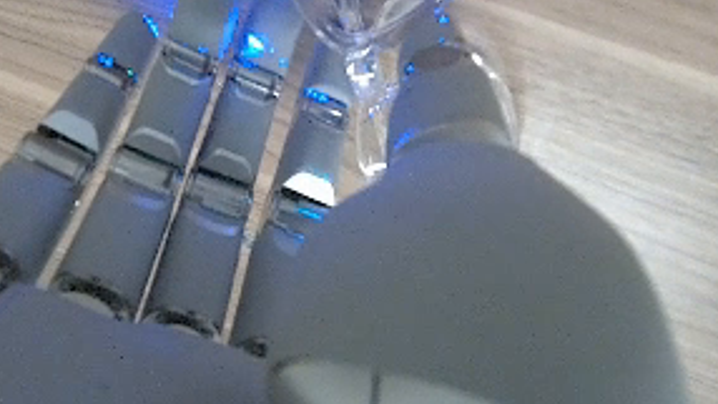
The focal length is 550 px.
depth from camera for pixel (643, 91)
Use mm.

~158 millimetres

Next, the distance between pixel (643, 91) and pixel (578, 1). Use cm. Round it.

~3 centimetres

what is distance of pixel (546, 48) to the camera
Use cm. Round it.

~16 centimetres

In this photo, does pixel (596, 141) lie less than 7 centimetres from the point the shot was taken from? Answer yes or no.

no

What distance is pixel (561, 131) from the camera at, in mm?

~175 millimetres

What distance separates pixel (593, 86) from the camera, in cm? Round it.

~16 centimetres

